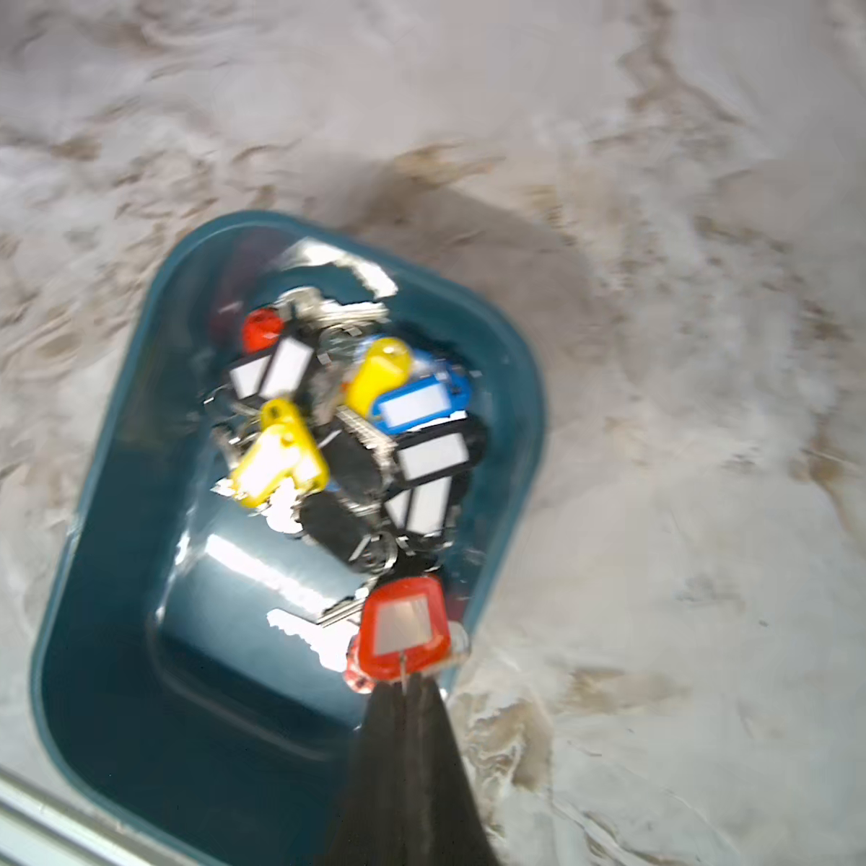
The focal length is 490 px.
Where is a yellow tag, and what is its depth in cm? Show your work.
Location: (385, 365)
Edge pixels: (361, 415), (400, 340)
Span in the image = sqrt((400 - 361)**2 + (415 - 340)**2) = 85 px
True span ~ 3.9 cm
Depth = focal length * true span / span in the image = 490 * 3.9 / 85 = 22.5 cm
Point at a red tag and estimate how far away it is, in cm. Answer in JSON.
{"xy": [260, 322], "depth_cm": 24.4}
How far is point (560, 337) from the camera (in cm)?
23.7
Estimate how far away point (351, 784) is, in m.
0.07
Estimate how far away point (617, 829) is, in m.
0.25
